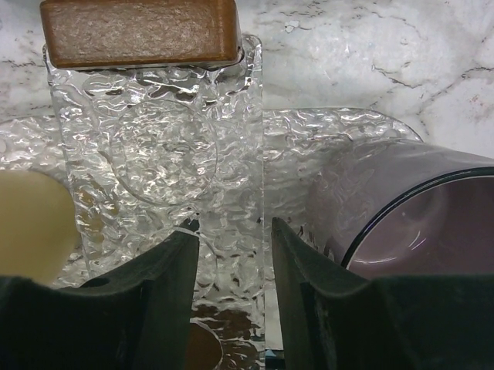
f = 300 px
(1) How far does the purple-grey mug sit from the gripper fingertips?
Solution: Roughly 8.5cm.
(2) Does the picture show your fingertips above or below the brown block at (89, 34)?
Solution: Below.
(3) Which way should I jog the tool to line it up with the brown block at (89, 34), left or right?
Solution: Left.
